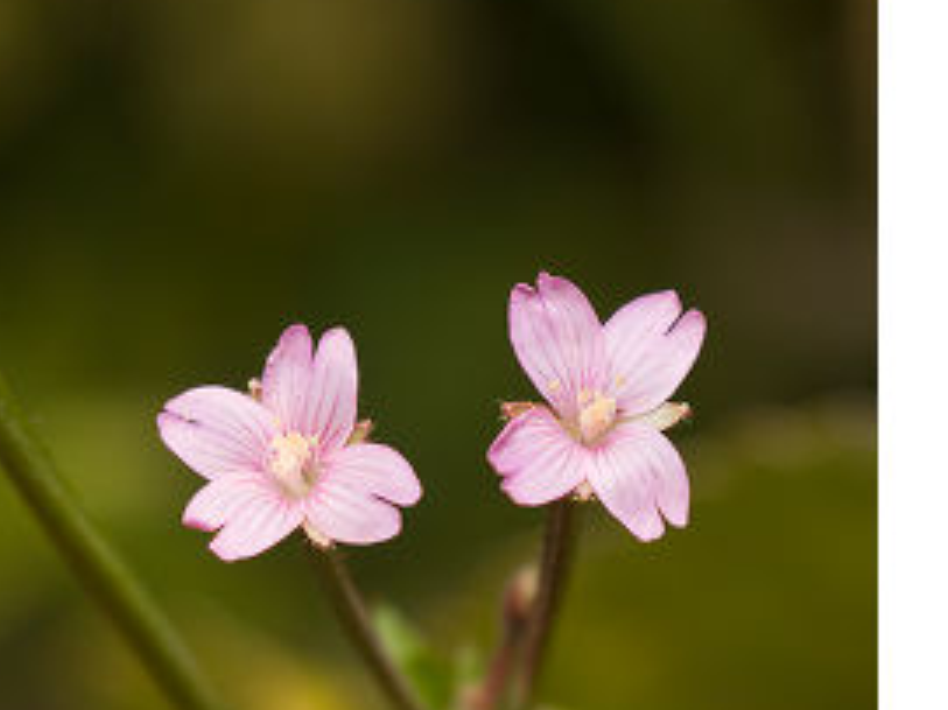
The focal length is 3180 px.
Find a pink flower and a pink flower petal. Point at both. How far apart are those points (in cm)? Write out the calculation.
Pink flower: pixel (599, 403), depth ≈ 12.3 cm
Pink flower petal: pixel (557, 341), depth ≈ 12.4 cm
Offset across the image ≈ 0.3 cm
Depth offset = 12.4 − 12.3 = 0.1 cm
Distance = √(offset across the image² + depth offset²) = √(0.3² + 0.1²) = 0.3 cm
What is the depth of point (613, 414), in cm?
12.3
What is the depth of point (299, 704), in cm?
17.8
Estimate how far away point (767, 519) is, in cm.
16.5
